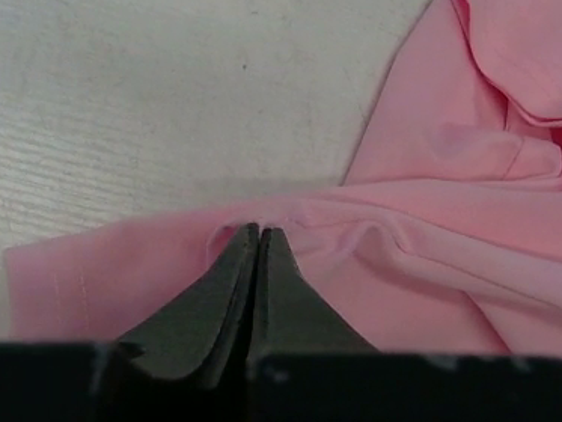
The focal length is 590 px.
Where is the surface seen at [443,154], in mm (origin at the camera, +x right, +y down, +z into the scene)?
(58, -20, 208)

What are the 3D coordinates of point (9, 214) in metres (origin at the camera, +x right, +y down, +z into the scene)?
(-0.076, 0.001, 0.167)

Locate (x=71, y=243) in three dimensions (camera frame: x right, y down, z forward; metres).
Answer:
(-0.060, 0.009, 0.171)

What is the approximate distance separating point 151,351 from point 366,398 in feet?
0.154

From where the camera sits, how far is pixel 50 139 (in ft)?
0.567

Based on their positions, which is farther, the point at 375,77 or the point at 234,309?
the point at 375,77

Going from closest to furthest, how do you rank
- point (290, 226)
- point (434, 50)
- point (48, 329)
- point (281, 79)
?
point (48, 329) → point (290, 226) → point (281, 79) → point (434, 50)

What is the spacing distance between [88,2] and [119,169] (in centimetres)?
5.4

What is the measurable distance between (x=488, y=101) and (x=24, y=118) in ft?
0.574

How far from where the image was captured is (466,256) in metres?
0.186

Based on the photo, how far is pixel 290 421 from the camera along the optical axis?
3.1 cm

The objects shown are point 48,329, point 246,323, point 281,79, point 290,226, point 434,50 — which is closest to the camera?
point 246,323

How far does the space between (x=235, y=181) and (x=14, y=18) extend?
83 mm

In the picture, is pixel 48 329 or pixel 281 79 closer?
pixel 48 329

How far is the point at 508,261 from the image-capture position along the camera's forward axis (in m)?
0.187

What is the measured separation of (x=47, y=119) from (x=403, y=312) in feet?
0.418

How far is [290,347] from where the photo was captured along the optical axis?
0.078m

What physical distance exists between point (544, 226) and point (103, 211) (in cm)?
14.7

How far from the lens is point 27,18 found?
0.173m

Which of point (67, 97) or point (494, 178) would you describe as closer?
point (67, 97)

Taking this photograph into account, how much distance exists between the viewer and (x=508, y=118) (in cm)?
23.9

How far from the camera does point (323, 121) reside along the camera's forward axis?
0.213 m

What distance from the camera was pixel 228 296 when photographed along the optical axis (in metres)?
0.097
